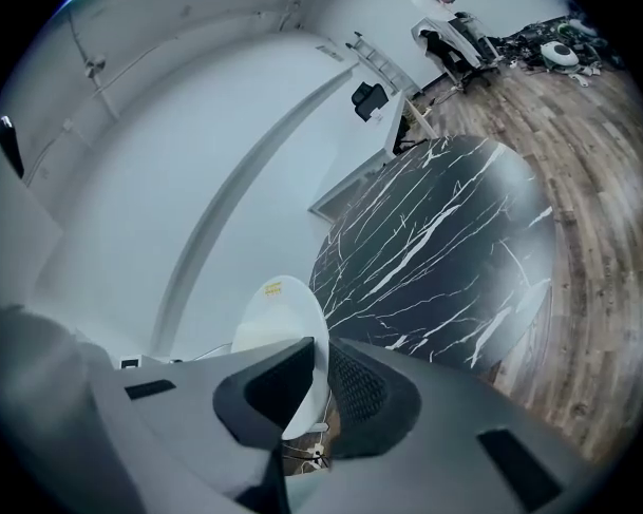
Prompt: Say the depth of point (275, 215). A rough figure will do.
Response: Around 1.4 metres.

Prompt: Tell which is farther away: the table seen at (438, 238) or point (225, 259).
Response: Point (225, 259).

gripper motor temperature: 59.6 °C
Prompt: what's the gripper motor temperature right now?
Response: the gripper motor is at 59.6 °c.

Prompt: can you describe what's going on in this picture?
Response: it's a fisheye view of a room with white walls and a wood-look floor, with part of the gripper along the bottom edge. a black marbled table with white veins sits in the middle, next to a smaller white rounded surface. further back there are white desks, dark chairs and a messy pile of stuff in the corner.

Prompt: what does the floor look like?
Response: brown wood-look planks

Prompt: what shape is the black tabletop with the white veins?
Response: round or oval

